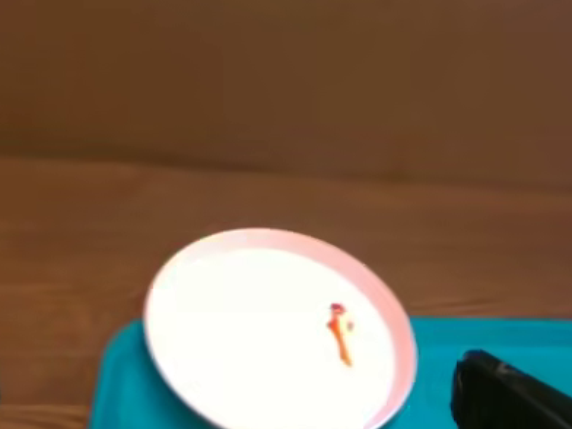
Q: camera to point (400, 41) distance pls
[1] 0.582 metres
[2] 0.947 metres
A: [1]
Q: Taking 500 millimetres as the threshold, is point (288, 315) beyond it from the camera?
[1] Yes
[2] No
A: [2]
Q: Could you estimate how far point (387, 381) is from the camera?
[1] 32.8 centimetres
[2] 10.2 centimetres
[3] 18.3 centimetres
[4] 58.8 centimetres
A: [1]
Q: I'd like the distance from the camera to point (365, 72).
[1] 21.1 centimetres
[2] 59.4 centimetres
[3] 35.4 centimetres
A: [2]
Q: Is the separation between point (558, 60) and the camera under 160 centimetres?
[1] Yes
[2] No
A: [1]
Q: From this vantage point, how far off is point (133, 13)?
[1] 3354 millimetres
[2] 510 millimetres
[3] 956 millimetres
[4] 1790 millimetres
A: [2]
